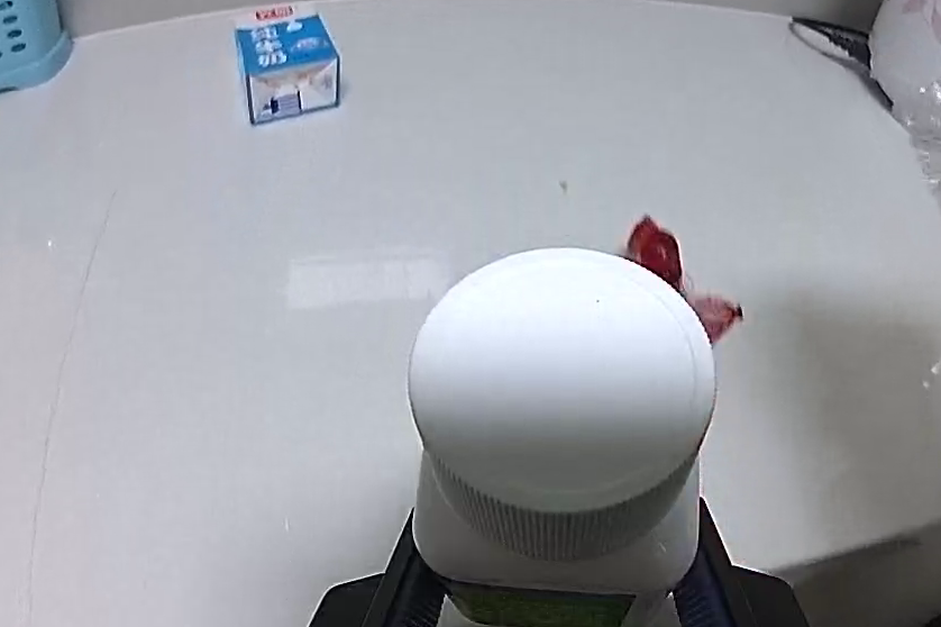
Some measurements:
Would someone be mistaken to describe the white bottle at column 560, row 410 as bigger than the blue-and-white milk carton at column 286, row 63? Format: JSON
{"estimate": "yes"}
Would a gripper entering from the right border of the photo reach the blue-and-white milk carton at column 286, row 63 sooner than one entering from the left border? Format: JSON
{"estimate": "no"}
